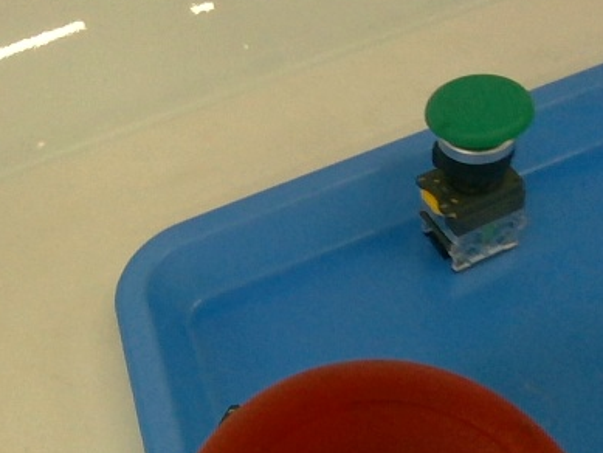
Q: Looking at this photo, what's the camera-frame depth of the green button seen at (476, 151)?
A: 23.1 cm, roughly.
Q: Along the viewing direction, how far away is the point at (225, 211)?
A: Roughly 28.4 cm from the viewpoint.
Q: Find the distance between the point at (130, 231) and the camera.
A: 33.3 cm or so.
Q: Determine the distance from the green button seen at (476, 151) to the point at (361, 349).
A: roughly 9.1 cm
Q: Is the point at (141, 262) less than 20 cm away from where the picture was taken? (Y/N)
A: N
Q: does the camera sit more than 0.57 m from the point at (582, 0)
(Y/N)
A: N
